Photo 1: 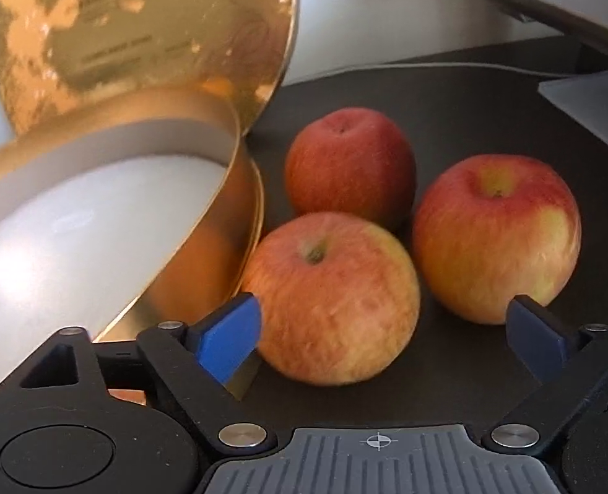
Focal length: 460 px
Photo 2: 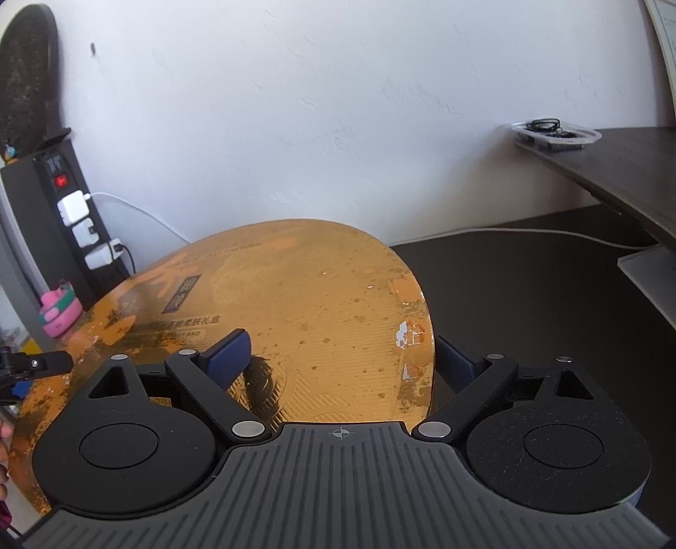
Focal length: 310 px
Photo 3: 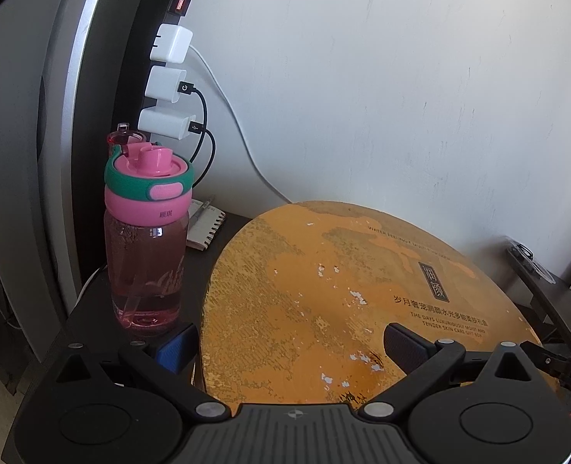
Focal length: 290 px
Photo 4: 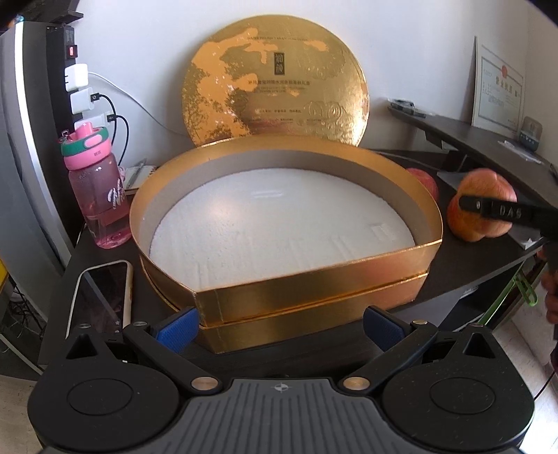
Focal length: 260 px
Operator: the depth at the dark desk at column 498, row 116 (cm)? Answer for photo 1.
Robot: 36.0
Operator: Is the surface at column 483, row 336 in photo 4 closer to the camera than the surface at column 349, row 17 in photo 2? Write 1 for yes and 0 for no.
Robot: 1
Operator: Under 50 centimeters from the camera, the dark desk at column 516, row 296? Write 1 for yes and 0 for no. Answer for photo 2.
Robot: 1
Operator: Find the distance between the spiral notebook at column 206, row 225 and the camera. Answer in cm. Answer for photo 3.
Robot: 40.9
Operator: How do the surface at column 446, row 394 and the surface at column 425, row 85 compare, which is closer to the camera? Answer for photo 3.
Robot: surface at column 446, row 394
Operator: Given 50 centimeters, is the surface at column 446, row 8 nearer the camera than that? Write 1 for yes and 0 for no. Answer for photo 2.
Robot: 1
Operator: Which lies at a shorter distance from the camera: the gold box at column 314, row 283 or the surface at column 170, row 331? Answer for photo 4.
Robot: surface at column 170, row 331
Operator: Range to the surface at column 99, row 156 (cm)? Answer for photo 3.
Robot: 30.7
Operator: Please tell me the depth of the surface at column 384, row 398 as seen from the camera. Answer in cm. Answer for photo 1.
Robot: 20.0
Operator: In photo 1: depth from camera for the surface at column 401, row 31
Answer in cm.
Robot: 49.6
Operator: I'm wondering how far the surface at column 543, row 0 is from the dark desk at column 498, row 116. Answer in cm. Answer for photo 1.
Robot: 17.5
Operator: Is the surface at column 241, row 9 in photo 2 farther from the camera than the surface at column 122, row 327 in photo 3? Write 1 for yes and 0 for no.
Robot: 1
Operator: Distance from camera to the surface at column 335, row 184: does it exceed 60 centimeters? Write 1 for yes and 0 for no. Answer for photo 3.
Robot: 0
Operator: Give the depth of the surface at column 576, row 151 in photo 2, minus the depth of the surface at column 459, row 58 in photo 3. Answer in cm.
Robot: -7.4
